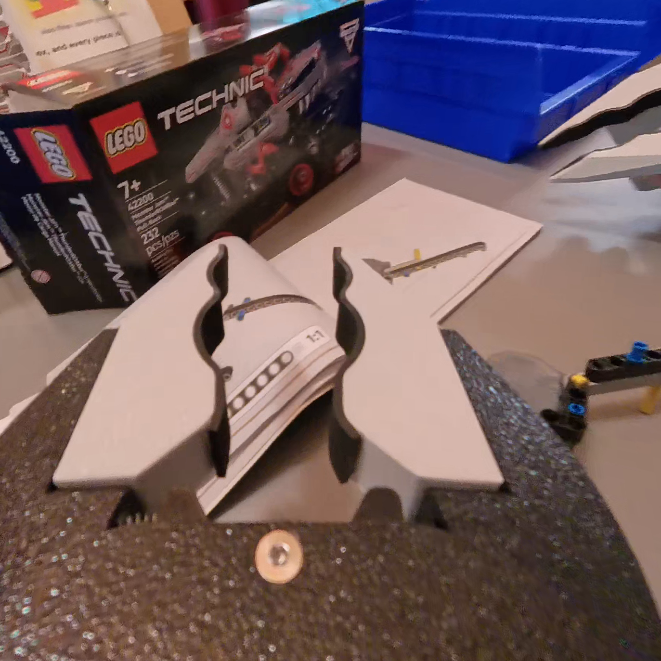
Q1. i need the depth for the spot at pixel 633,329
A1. 249 mm or so.

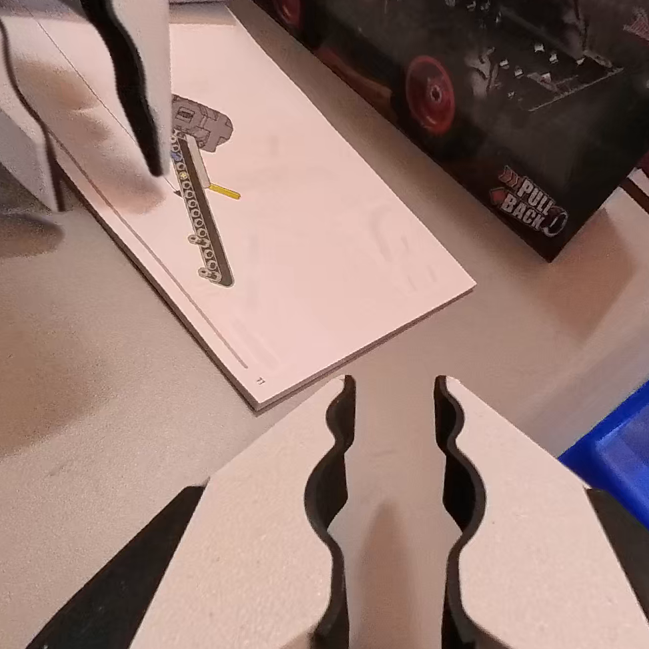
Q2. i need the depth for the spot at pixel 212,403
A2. 180 mm or so.

